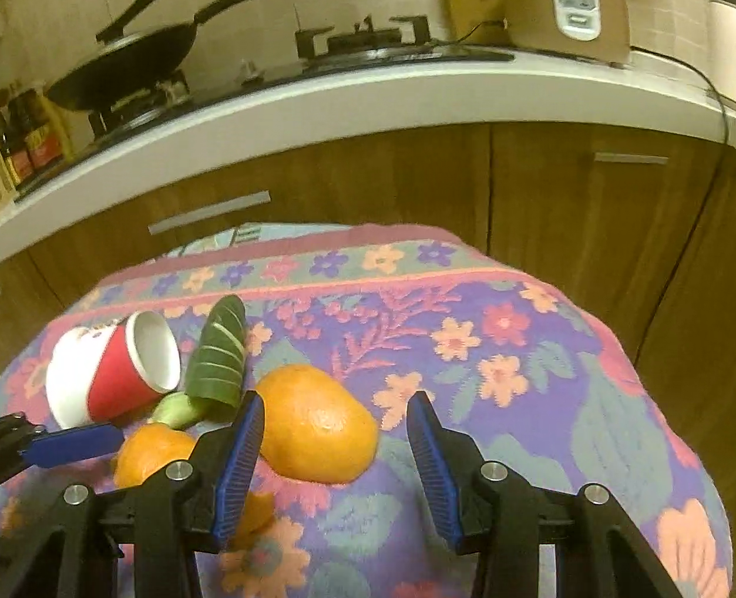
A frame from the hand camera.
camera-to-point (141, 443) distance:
0.124m.
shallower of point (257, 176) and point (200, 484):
Point (200, 484).
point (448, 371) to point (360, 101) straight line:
0.240m.
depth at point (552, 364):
0.166m.
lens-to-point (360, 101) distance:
0.285m.
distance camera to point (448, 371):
0.177m.
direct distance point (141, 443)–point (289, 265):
0.172m.
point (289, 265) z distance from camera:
0.268m.
